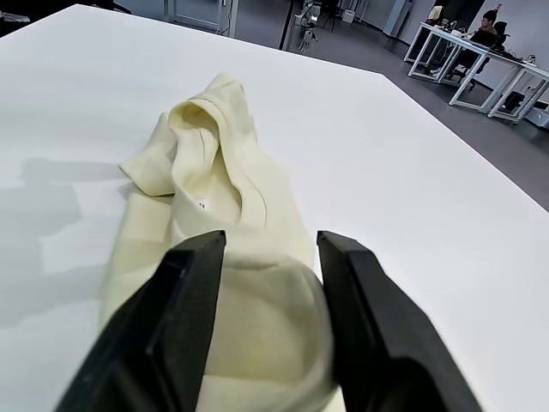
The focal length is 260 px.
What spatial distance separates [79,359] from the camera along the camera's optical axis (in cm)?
11.4

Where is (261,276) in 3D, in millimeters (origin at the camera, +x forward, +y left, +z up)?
(95, 5, -20)

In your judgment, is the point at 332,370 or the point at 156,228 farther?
the point at 156,228

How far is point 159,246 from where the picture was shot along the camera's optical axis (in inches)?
6.18

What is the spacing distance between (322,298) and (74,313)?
0.122m

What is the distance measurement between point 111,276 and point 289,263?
0.346ft

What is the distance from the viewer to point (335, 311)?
0.236ft

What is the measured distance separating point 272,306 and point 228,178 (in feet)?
0.428

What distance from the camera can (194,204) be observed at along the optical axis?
0.159m

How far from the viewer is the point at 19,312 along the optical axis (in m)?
0.121

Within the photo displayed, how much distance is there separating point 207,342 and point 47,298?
0.106m

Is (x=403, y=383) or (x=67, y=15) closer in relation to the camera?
(x=403, y=383)

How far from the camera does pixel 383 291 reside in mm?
62

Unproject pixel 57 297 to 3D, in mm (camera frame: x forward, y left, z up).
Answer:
(129, 108, -38)

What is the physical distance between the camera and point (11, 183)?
0.560ft

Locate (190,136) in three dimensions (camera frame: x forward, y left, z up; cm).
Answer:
(18.3, 5.8, 5.9)

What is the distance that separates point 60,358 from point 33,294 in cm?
3.8

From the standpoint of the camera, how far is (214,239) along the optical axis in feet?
0.272

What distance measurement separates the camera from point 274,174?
23.1 centimetres

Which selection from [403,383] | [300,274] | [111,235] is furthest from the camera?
[111,235]

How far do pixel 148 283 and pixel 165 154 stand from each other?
140 millimetres

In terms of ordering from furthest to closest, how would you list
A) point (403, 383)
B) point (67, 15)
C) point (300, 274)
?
1. point (67, 15)
2. point (300, 274)
3. point (403, 383)

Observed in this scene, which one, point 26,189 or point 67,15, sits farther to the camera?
point 67,15
